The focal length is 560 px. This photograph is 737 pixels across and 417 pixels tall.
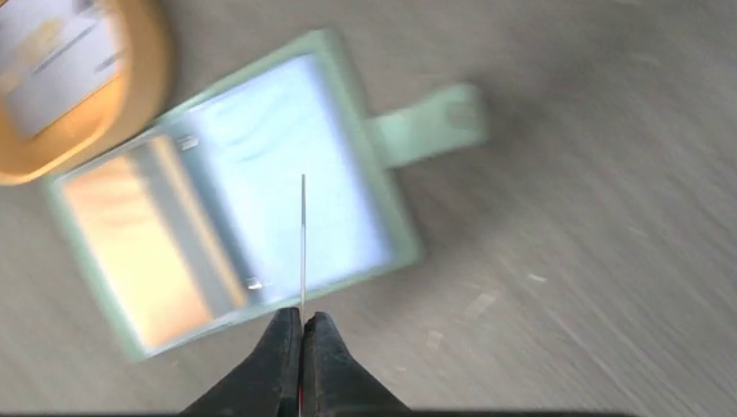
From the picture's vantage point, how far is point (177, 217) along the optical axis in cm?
24.1

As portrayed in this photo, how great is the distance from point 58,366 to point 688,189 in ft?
1.033

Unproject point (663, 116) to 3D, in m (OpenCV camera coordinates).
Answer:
(0.107, -0.033, 0.218)

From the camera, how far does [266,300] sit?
249mm

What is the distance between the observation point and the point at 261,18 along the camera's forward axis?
0.235m

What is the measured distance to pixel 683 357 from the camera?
0.765 feet

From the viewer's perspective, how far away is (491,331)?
0.801 ft

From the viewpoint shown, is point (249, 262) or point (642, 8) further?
point (249, 262)

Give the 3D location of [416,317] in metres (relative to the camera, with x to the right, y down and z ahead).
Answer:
(0.021, 0.049, 0.248)

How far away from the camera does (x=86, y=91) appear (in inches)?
9.69

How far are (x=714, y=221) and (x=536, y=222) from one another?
2.49 inches

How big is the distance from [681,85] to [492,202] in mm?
77

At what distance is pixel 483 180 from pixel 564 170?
0.031m

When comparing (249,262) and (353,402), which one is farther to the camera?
(249,262)

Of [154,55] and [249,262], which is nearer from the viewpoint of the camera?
[154,55]

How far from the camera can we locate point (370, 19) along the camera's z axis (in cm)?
22.8

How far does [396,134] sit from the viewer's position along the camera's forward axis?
0.235 m

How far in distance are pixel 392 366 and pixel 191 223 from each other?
0.112 meters

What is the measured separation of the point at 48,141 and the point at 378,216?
162 millimetres

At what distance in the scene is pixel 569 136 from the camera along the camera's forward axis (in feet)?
0.737

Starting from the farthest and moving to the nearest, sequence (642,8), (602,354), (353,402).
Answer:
(602,354) → (642,8) → (353,402)

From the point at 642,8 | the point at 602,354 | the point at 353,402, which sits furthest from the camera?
the point at 602,354

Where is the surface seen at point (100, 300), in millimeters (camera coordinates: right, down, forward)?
(-140, 48, 274)
